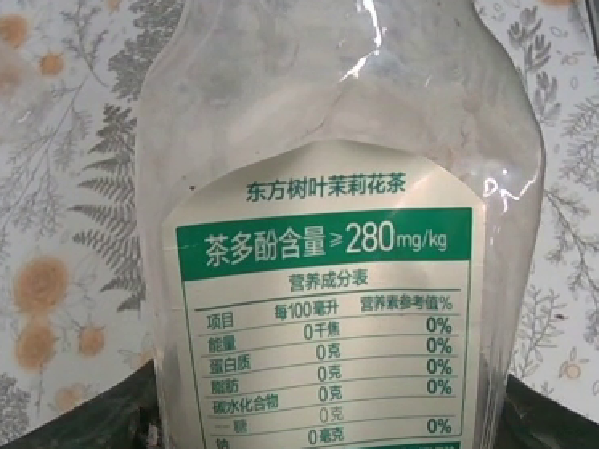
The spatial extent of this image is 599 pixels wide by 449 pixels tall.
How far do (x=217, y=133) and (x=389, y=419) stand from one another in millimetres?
47

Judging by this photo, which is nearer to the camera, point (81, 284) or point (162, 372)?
point (162, 372)

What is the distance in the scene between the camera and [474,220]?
3.39 inches

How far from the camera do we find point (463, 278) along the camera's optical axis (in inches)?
3.43

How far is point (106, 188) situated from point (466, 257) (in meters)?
0.385

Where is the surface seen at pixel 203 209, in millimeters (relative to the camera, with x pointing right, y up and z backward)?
(-12, 2, -81)

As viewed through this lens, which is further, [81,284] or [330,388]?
[81,284]

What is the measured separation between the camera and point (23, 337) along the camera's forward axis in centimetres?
41.0

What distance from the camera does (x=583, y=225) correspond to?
359mm

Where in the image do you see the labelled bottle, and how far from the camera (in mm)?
(330, 368), 87 mm

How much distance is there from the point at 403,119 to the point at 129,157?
38.5 centimetres

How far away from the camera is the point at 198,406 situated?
88 mm

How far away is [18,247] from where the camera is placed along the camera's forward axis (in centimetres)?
43.7

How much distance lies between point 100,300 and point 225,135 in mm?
350

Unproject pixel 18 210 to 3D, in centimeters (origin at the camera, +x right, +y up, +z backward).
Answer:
(-19.6, 0.9, -44.7)

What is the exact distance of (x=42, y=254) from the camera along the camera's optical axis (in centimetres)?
43.0

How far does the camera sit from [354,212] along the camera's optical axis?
0.084m
